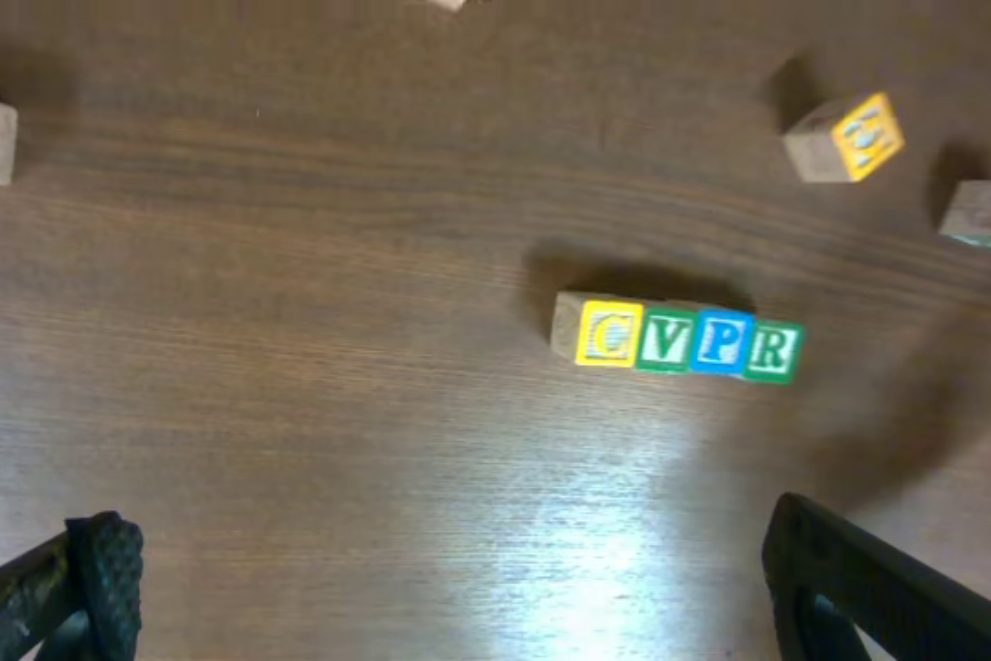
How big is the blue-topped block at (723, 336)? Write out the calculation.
Real size ≈ 3.0 cm
Edges: (718, 372), (728, 311)
Size in the image = √((728 − 718)² + (372 − 311)²) = 62 px
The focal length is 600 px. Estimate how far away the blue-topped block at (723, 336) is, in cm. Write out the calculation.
Depth = focal length × real size / size in the image = 600 × 3.0 / 62 = 29.0 cm
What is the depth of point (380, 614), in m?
0.313
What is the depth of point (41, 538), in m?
0.267
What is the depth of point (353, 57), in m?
0.252
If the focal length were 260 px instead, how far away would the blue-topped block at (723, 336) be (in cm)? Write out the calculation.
Depth = focal length × real size / size in the image = 260 × 3.0 / 62 = 12.6 cm
